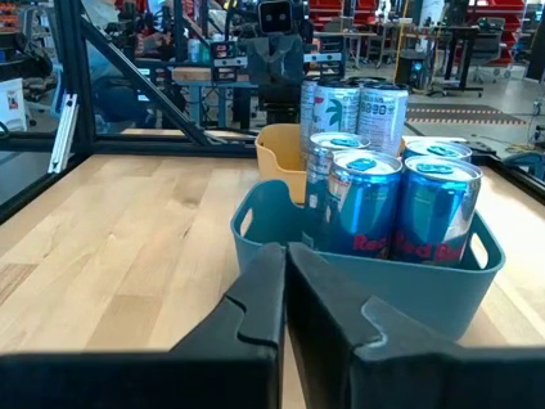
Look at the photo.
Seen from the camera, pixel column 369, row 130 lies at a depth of 525 millimetres.
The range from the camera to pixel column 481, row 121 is 4692 millimetres.
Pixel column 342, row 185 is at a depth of 296 millimetres.
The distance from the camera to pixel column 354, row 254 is 308 millimetres.
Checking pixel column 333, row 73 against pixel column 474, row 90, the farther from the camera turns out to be pixel column 474, row 90.
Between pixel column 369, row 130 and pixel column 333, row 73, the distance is 103 millimetres.
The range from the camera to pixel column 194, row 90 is 2165 millimetres.
